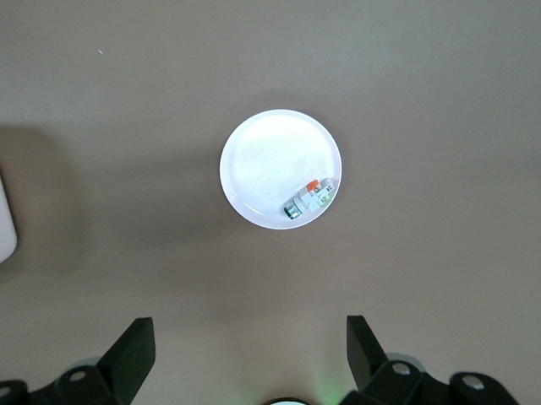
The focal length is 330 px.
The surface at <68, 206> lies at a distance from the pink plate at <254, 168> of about 12 inches.
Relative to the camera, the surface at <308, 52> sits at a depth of 18 inches.
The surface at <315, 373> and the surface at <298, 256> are 10 inches apart.
